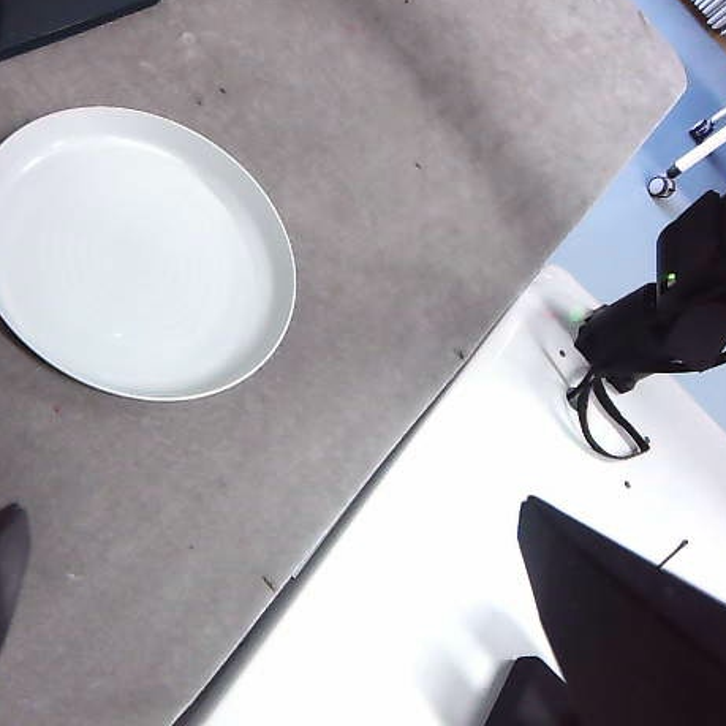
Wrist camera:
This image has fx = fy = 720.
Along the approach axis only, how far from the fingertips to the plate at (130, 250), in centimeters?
30.6 centimeters in the pointing direction.
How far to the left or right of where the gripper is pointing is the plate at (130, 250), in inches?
It's 3.4 inches to the left.
